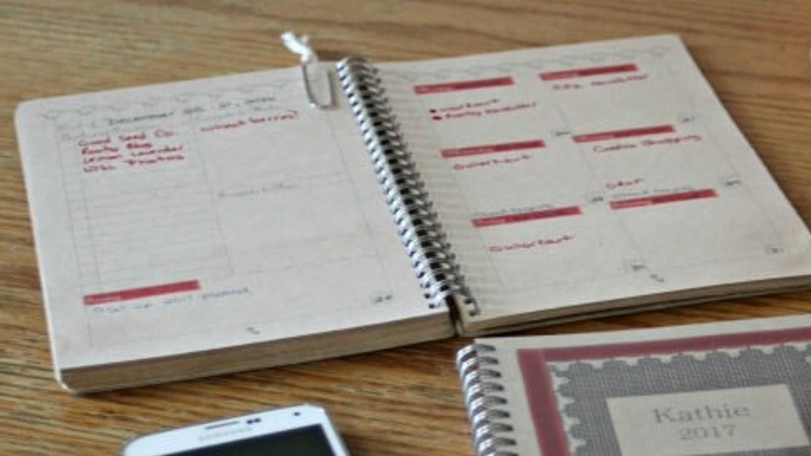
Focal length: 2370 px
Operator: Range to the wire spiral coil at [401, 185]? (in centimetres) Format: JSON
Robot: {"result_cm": 99.2}
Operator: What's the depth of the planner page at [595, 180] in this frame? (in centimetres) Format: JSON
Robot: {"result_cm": 100.4}
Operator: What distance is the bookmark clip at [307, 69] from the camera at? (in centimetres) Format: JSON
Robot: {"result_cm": 107.7}
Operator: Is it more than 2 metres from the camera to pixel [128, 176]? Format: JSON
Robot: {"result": false}
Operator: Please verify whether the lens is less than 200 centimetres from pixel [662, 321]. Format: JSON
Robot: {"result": true}
